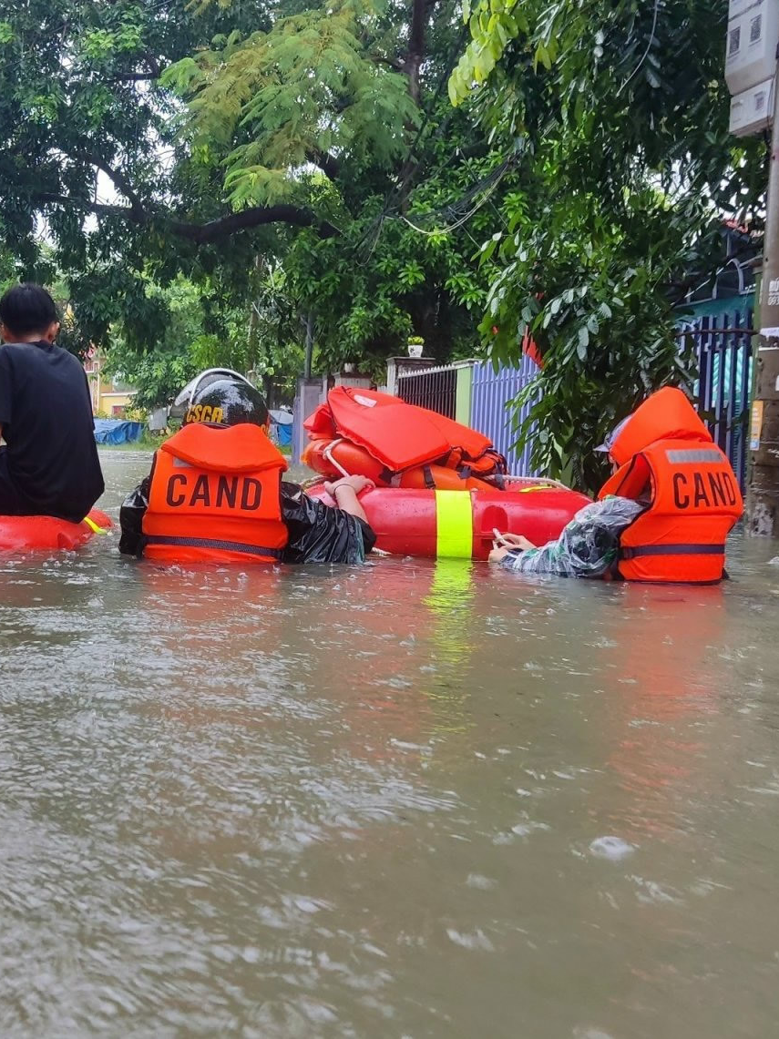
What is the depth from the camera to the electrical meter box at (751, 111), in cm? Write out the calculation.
Edge pixels: (774, 80), (731, 134)
Physical size parallel to the image plane: about 44.5 cm
Apparent size = sqrt((774 - 731)^2 + (134 - 80)^2) = 69 px
Focal length: about 1320 px
Depth = focal length * physical size / apparent size = 1320 * 44.5 / 69 = 851.3 cm
